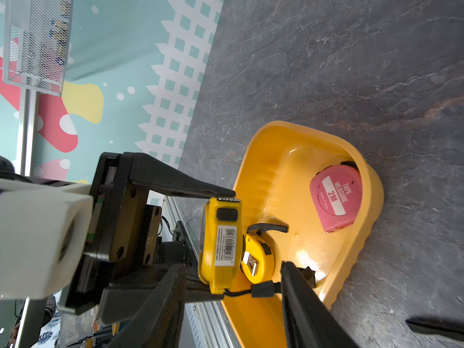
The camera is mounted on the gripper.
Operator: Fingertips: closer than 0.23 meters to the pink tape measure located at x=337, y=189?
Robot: yes
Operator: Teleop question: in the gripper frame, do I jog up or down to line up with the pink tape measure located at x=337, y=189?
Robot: down
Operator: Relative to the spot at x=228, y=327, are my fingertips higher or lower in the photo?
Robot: higher
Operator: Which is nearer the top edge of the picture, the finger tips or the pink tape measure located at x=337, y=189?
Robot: the pink tape measure located at x=337, y=189
